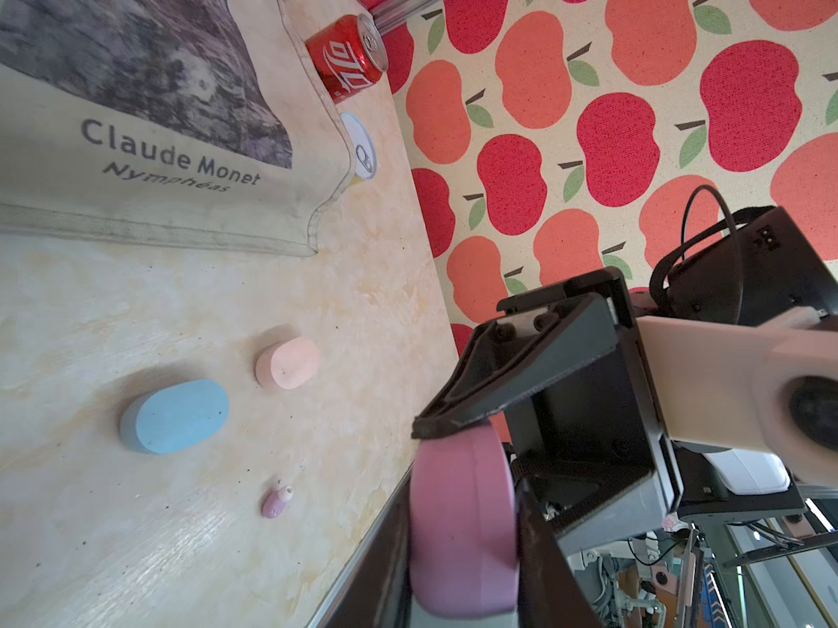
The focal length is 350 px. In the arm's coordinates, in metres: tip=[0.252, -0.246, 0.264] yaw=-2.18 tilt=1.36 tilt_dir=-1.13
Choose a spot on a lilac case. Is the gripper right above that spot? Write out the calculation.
Lilac case: at (459, 520)
Spot straight below the gripper: (12, 519)
Offset right in the image ≈ -0.014 m (measured parallel to the ground, though from here the point appears right of the landing spot)
Offset up in the image ≈ -0.004 m
Image right, in the arm's axes = (cos(yaw), sin(yaw)) = (cos(-2.18), sin(-2.18)) = (-0.572, -0.820)
Image up, in the arm's axes = (-sin(yaw), cos(yaw)) = (0.820, -0.572)
Move = offset right × image right + offset up × image up = -0.014 × (-0.572, -0.820) + (-0.004) × (0.820, -0.572) = (0.005, 0.014) m
New position = tip + move = (0.252, -0.246) + (0.005, 0.014) = (0.257, -0.232) m
Length of the move = √(0.005² + 0.014²) = 0.015 m
Lined up (within 0.02 m)? 0.015 < 0.02, so yes
